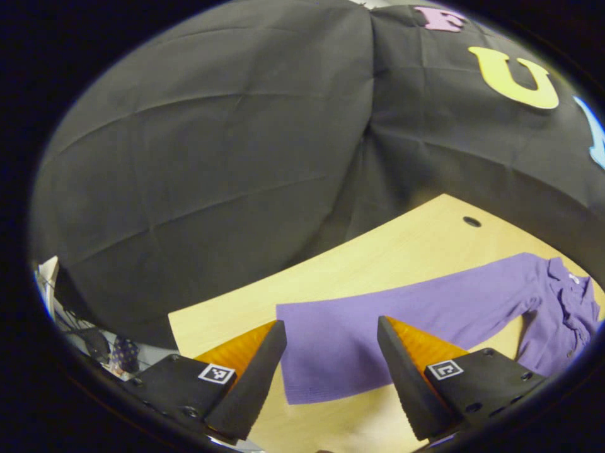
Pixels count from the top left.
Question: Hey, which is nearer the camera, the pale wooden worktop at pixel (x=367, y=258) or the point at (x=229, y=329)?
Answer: The point at (x=229, y=329), it seems.

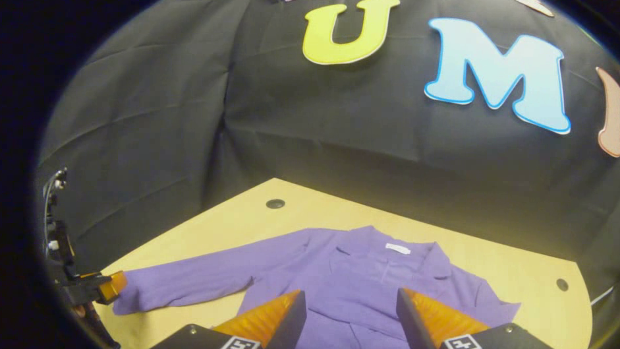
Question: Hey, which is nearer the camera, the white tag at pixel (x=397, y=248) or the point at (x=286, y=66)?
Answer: The white tag at pixel (x=397, y=248), it seems.

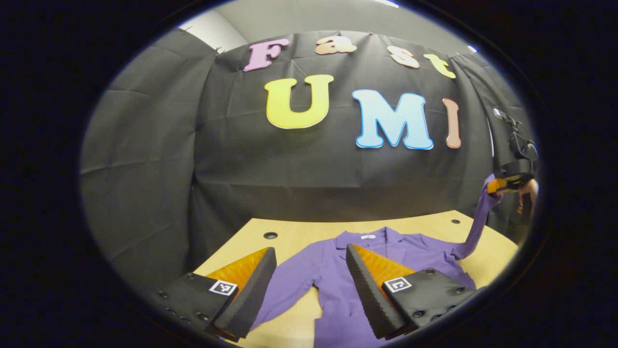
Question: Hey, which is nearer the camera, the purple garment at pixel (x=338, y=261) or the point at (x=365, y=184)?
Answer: The purple garment at pixel (x=338, y=261), it seems.

